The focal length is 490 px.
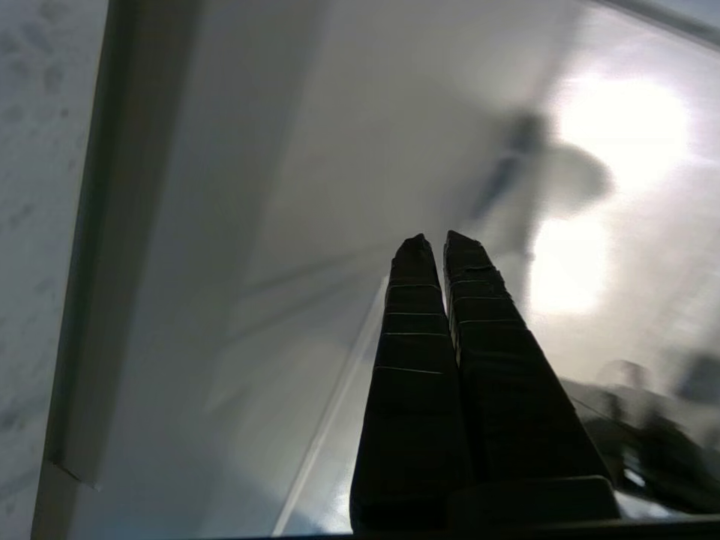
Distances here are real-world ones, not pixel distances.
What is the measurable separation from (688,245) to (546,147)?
0.916ft

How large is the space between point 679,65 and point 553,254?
0.34 m

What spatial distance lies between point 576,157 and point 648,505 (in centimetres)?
53.1

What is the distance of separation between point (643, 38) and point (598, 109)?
114 millimetres

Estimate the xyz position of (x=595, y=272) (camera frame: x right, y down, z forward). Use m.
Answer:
(0.407, 0.004, 0.809)

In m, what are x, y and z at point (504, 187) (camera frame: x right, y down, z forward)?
(0.253, -0.145, 0.836)

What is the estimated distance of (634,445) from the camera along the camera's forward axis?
737 mm

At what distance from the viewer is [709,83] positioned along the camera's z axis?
26.56 inches

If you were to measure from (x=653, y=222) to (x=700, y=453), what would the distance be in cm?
39.9

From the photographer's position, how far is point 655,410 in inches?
32.46

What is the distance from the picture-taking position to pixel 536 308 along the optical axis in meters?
0.87

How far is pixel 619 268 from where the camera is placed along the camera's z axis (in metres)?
0.79

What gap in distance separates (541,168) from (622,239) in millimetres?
181

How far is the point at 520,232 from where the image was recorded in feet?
2.77

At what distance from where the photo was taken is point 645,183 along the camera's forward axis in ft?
2.44

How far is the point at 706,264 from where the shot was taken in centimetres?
73.3

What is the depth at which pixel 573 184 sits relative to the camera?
78.8cm

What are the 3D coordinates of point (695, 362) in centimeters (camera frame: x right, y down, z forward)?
(57.2, 15.8, 77.6)
